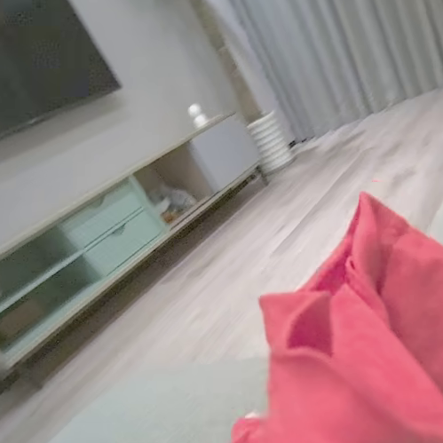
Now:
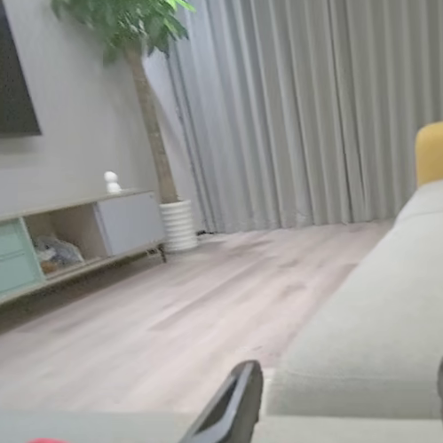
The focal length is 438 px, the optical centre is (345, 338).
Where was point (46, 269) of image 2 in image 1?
[167, 219]
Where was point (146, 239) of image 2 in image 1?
[244, 165]
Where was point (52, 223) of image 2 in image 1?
[158, 173]
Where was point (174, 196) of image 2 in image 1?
[257, 112]
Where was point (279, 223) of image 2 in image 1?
[368, 108]
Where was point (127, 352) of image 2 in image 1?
[257, 282]
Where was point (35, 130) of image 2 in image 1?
[115, 84]
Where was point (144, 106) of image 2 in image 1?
[203, 20]
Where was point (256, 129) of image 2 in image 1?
[321, 5]
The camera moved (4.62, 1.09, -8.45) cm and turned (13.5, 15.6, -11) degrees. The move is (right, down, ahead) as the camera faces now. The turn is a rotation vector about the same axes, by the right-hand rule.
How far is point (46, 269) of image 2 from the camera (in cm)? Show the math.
Match in image 1: (167, 219)
Lens distortion: small
Corrected for the turn = (167, 219) rotated by (-13.5, -15.6, 11) degrees = (41, 268)
Shift in x = 41 - 46 = -5 px, too small to triangulate
Depth ≈ 226.6 cm
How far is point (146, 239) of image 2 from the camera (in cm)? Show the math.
Match in image 1: (244, 165)
Lens distortion: small
Corrected for the turn = (244, 165) rotated by (-13.5, -15.6, 11) degrees = (147, 238)
Shift in x = 147 - 146 = 1 px, too small to triangulate
Depth ≈ 276.6 cm
